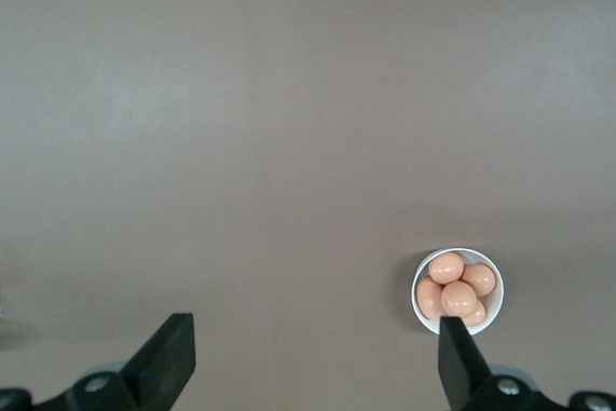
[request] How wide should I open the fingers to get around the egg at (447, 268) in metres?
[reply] About 0.043 meters.
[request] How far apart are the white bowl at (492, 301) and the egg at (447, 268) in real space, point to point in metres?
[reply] That's roughly 0.080 meters.
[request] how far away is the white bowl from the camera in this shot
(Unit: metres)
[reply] 0.533 meters, roughly.
